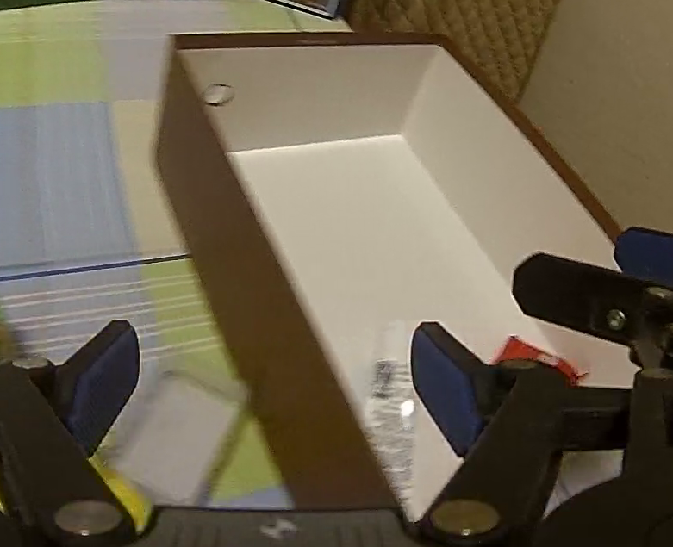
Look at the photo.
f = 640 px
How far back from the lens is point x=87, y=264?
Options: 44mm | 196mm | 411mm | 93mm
411mm
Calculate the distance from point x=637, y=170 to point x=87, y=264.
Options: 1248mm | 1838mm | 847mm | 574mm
847mm
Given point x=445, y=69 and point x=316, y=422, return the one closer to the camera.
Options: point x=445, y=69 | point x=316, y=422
point x=316, y=422
